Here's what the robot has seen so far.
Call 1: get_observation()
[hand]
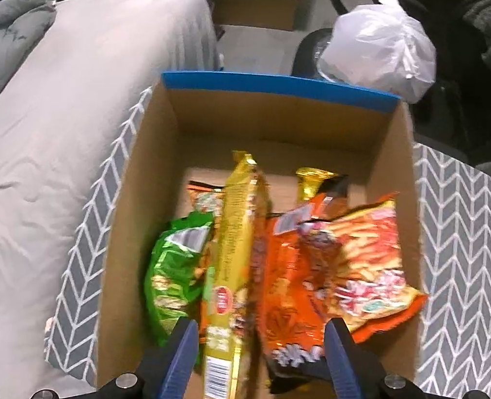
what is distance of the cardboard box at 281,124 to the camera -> That's 307 mm.
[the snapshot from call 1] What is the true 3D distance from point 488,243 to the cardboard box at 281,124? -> roughly 310 mm
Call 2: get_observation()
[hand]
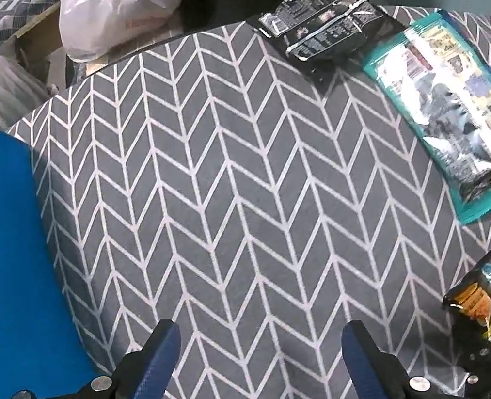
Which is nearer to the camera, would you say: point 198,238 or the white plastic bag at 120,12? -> Point 198,238, it seems.
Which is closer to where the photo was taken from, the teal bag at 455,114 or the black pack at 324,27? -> I'd say the teal bag.
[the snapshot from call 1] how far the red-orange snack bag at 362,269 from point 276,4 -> That's roughly 1509 mm.
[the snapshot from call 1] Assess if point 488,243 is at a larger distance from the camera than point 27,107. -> no
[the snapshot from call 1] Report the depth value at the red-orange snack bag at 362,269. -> Close to 157 mm.
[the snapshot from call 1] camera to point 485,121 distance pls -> 454 mm or so.
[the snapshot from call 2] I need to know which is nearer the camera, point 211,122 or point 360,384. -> That's point 360,384.
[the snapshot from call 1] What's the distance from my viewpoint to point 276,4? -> Estimated at 1260 mm.
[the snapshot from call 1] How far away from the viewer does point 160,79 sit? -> The depth is 256 mm.
